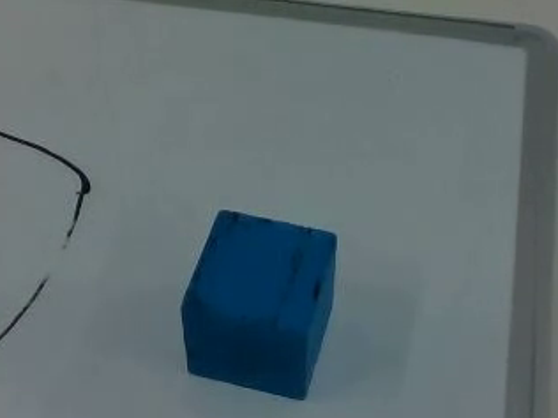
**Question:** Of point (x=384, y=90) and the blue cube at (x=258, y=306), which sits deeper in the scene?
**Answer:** Point (x=384, y=90) is further away.

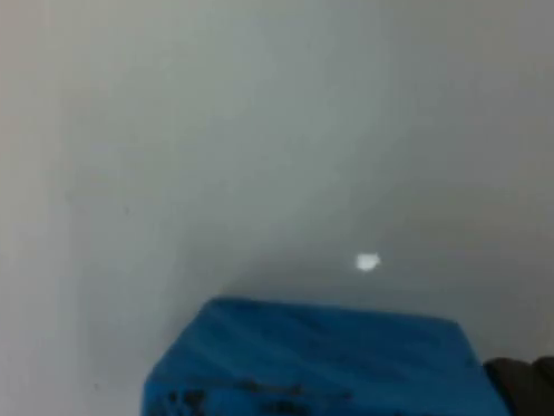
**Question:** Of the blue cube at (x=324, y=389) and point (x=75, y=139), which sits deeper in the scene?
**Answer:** Point (x=75, y=139) is further away.

